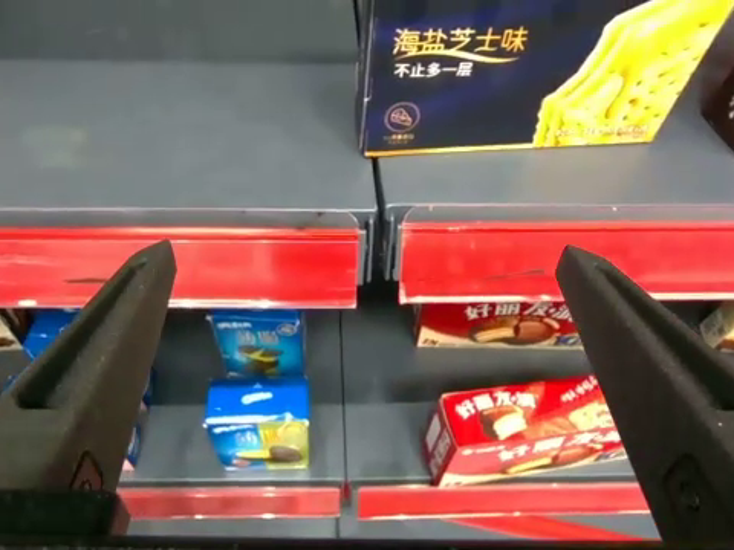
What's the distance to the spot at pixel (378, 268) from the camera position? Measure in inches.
10.1in.
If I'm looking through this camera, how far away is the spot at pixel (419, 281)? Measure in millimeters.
257mm.
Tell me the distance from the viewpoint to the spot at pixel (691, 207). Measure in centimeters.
25.5cm.
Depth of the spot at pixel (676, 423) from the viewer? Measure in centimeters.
8.3cm.
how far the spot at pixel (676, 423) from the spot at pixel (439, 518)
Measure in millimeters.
575mm.
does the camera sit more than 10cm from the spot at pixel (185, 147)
Yes.
